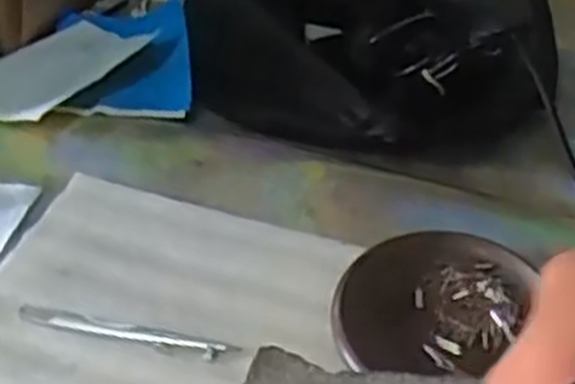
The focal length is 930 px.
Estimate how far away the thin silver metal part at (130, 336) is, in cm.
44.7
